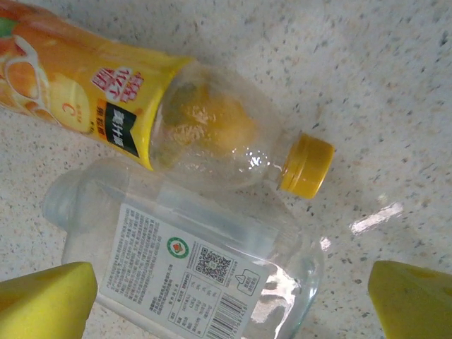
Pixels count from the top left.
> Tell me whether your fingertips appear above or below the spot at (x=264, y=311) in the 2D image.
above
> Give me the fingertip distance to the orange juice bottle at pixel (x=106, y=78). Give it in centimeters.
10 centimeters
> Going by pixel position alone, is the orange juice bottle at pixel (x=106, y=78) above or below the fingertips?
above
